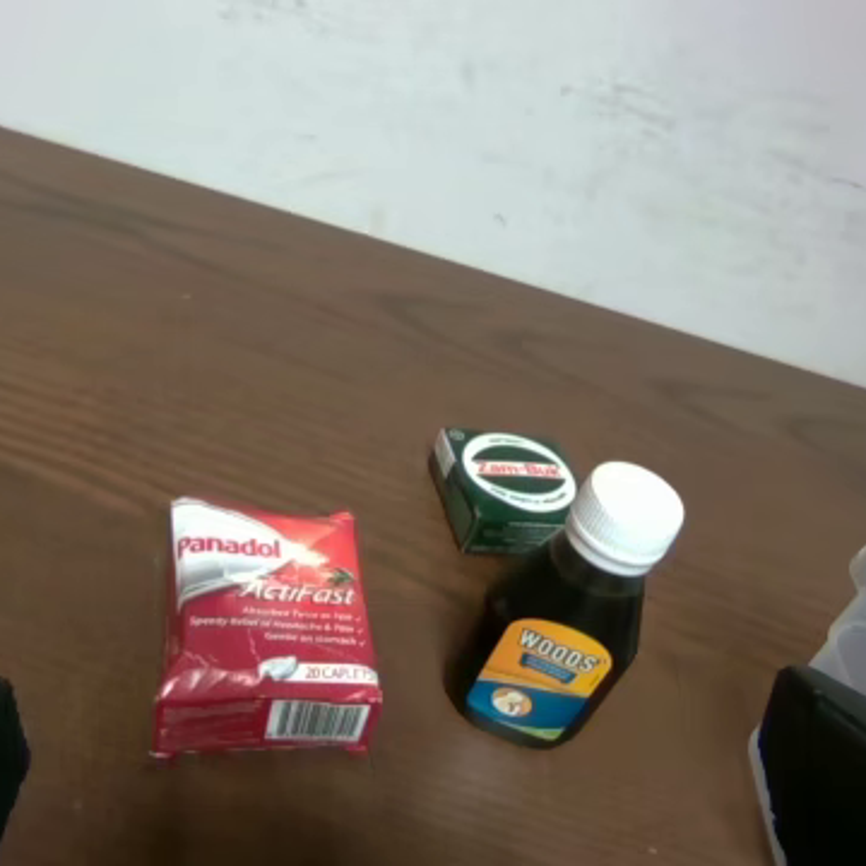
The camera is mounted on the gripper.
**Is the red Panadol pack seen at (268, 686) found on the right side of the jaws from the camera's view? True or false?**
False.

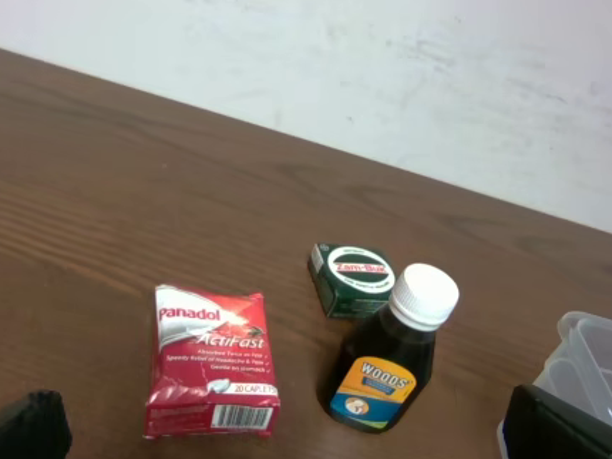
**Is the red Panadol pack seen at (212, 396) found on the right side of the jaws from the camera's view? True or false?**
False.

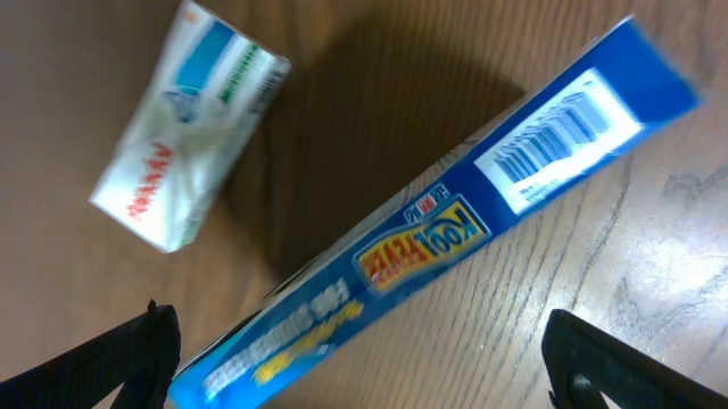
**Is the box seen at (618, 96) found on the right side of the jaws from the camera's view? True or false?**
True.

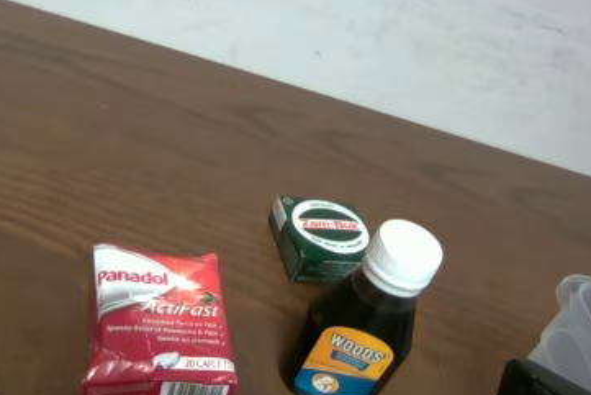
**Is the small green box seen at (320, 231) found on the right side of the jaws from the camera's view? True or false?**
True.

